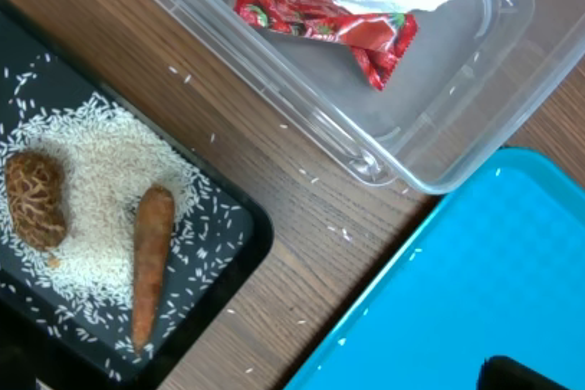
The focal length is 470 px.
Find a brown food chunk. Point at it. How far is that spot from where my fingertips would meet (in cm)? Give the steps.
Where the fingertips would meet: at (251, 374), depth ≈ 9.5 cm
Brown food chunk: at (32, 170), depth ≈ 30.8 cm
Forward = object depth − fingertip depth = 30.8 − 9.5 = 21.3 cm
Right of the fingertips ≈ -14.7 cm
Down from the fingertips ≈ -5.9 cm
Straight-line distance = √(forward² + right² + down²) = √(21.3² + (-14.7)² + (-5.9)²) = 26.5 cm
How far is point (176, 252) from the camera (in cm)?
34.9
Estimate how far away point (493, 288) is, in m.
0.37
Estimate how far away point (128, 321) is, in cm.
35.2
